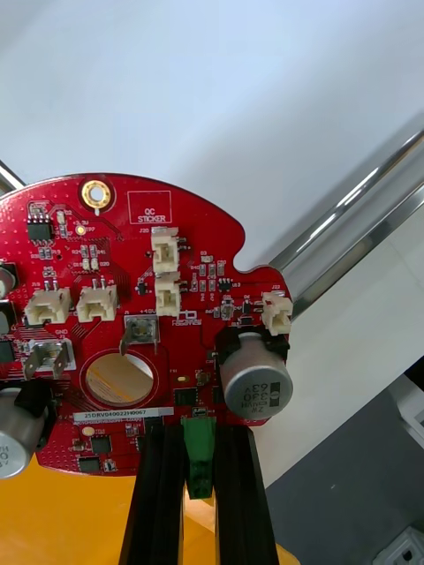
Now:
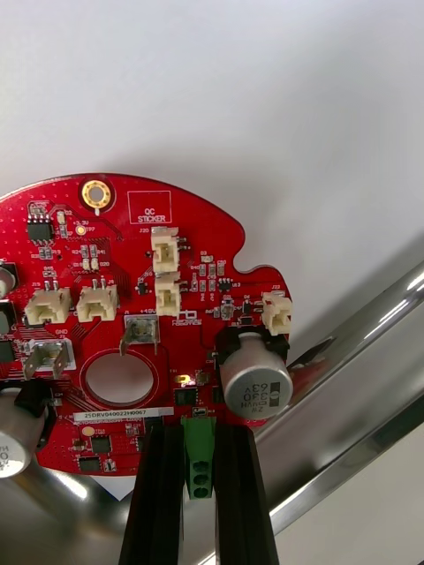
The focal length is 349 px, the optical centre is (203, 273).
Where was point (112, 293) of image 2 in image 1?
moved
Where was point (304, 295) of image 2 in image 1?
[288, 208]
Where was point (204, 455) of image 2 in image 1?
moved
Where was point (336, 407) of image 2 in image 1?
[308, 267]
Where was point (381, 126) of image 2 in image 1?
[324, 112]
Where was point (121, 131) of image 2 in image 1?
[190, 121]
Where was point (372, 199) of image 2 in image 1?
[322, 153]
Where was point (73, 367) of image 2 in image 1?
moved
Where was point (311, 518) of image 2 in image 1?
[301, 360]
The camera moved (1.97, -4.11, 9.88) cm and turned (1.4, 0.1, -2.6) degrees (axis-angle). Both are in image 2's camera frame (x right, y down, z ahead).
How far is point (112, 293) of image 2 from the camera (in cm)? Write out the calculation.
Same point in image 1: it moved, so can't triangulate
Depth: about 9.3 cm
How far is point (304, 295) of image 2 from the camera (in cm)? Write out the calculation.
Same point in image 1: (288, 208)
Lens distortion: small
With the camera's turn undone = (288, 208) rotated by (-1.4, -0.1, 2.6) degrees = (290, 221)
Parallax in y = 221 - 295 = -74 px
Pixels from centre = 221 - 273 = -52 px
Depth = (focal length * move down - pixels from centre * move ahead) / parallax = (349 * (-4.11) - (-52) * 9.88) / (-74) = (-1434.39 - (-513.76)) / (-74) = -920.63 / (-74) = 12.4 cm
